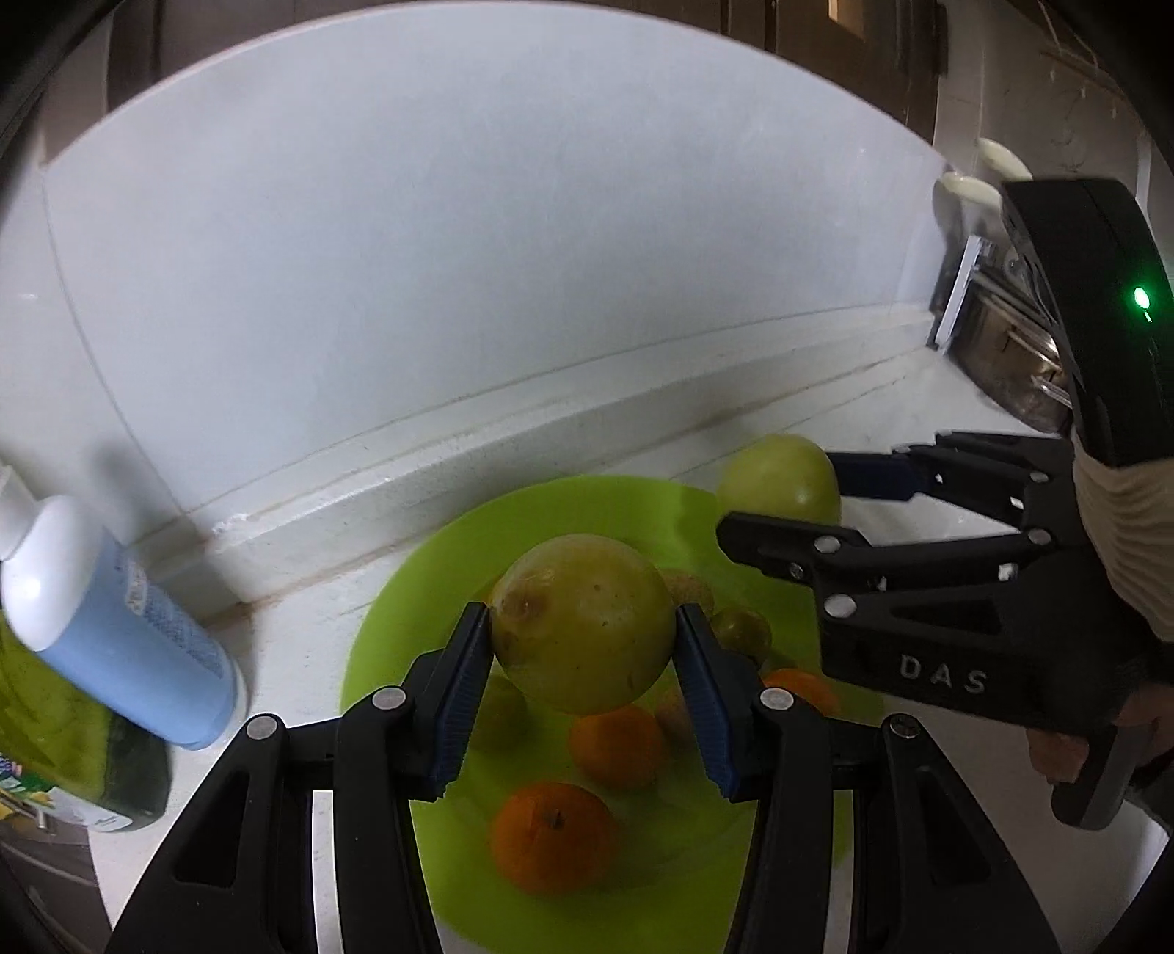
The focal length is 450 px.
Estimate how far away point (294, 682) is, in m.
0.17
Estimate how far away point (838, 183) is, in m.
0.22
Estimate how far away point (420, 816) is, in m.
0.12
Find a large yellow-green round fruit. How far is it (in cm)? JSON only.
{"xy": [585, 627], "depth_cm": 9.6}
